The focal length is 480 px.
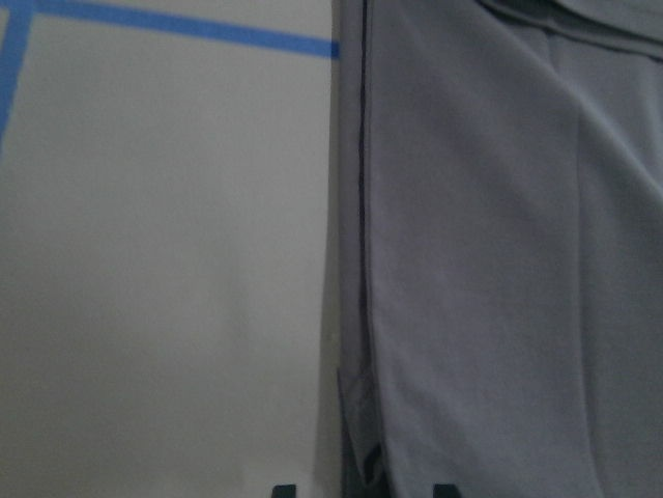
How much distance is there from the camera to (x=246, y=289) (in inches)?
7.54

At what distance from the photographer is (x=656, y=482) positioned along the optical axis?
0.206 meters

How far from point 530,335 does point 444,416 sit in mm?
54

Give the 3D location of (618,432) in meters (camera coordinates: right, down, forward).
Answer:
(0.125, 0.078, 0.208)

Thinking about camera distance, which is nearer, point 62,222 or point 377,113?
point 62,222

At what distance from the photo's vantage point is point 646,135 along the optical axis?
9.77 inches

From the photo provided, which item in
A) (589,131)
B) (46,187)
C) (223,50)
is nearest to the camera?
(46,187)

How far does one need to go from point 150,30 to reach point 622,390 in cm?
26.1

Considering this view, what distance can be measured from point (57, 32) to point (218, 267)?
121 millimetres

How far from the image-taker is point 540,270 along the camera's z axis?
21.9 cm

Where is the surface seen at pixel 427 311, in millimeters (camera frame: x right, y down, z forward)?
(40, 25, 204)

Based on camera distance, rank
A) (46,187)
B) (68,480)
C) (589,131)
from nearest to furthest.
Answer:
(68,480) → (46,187) → (589,131)

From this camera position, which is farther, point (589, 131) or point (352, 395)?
point (589, 131)

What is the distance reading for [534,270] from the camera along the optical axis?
8.60 inches

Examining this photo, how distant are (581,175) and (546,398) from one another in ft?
0.355

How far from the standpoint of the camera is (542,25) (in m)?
0.251

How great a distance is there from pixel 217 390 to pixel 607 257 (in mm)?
186

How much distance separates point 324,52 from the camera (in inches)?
8.80

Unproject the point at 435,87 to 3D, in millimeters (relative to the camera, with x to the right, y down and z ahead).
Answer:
(50, -79, 231)

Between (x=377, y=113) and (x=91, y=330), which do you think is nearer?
(x=91, y=330)

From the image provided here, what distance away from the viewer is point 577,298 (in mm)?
219

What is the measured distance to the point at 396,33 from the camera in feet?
0.767

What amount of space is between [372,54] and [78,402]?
19.1cm
